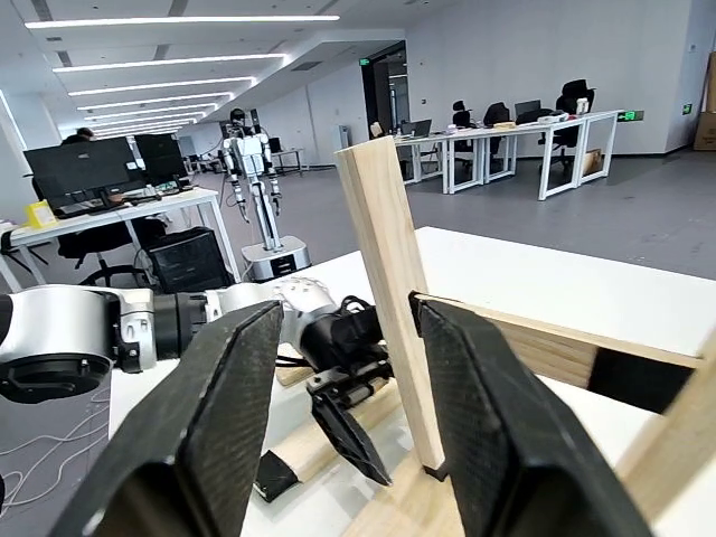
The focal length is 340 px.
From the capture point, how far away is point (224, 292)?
0.32 m

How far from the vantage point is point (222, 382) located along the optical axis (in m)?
0.06

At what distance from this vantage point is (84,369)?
0.804ft

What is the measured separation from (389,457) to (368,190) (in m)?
0.22

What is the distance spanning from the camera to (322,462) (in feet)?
0.92

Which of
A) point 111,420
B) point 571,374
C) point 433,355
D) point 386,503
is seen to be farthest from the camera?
point 111,420

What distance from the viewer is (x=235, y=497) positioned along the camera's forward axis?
69 mm

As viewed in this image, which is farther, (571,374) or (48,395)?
(48,395)

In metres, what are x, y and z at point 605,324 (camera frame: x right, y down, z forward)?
(0.291, 0.039, 0.393)

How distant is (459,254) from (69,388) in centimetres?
59.8

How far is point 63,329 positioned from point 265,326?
0.24 m

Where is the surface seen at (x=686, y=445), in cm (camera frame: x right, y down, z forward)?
(13.8, 6.4, 13.9)

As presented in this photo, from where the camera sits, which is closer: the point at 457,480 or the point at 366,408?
the point at 457,480

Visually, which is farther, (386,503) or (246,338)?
(386,503)

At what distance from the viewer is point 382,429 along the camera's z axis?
30.7 centimetres

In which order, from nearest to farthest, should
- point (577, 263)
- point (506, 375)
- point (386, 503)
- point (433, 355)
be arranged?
point (506, 375), point (433, 355), point (386, 503), point (577, 263)

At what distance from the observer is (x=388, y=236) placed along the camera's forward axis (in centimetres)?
17.9

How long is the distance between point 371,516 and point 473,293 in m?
0.36

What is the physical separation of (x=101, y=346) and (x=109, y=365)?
0.02 metres

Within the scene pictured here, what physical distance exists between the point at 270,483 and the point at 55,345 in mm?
182

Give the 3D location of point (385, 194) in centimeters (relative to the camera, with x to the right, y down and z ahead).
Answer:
(1.7, -5.0, 17.6)

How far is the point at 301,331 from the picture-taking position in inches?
12.53

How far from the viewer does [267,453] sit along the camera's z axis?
0.937ft
